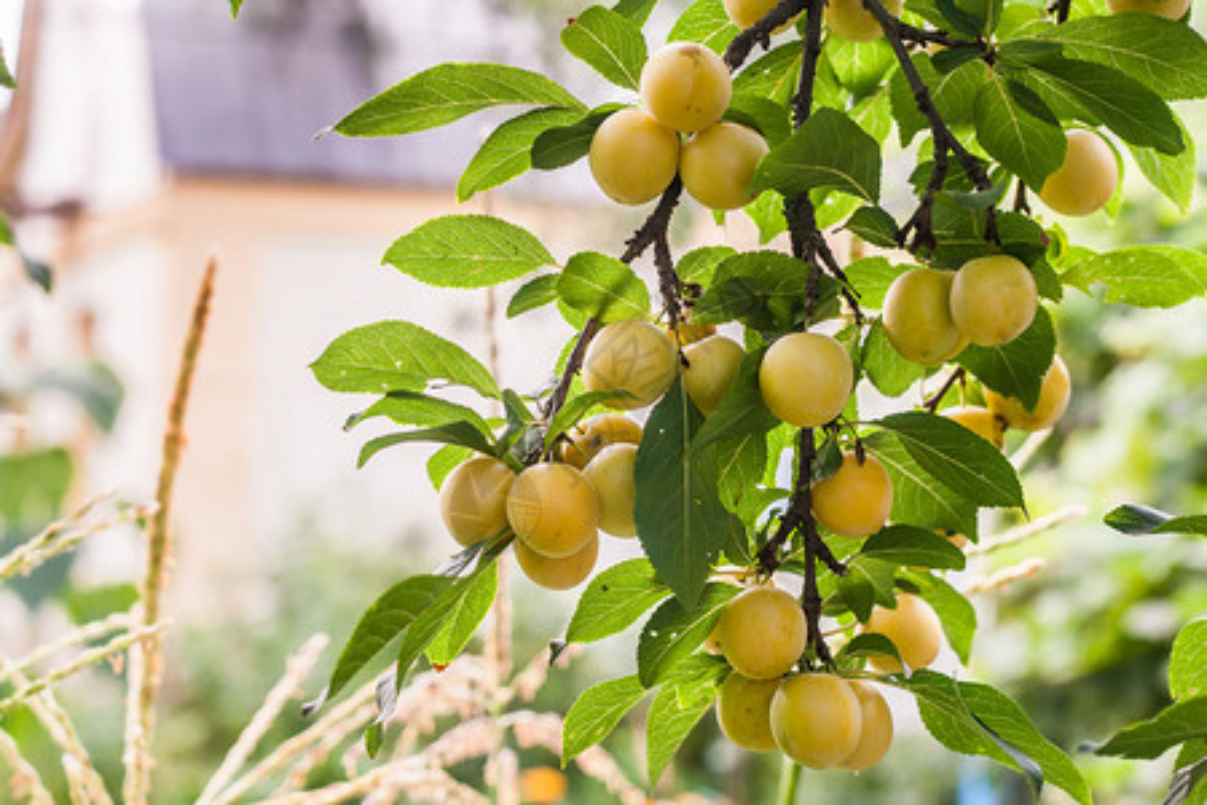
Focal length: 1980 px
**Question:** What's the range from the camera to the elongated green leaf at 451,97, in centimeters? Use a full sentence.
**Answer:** The distance from the camera to the elongated green leaf at 451,97 comes out to 64.2 cm.

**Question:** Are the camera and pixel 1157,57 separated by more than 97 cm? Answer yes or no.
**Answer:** No

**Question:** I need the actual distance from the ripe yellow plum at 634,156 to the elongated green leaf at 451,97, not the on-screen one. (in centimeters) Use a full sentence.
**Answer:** The estimated distance from the elongated green leaf at 451,97 to the ripe yellow plum at 634,156 is 7.1 cm.

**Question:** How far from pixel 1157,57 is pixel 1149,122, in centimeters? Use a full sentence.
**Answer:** The vector from pixel 1149,122 to pixel 1157,57 has a length of 4.3 cm.

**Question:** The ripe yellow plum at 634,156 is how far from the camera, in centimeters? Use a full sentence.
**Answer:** The ripe yellow plum at 634,156 has a depth from the camera of 60.9 cm.

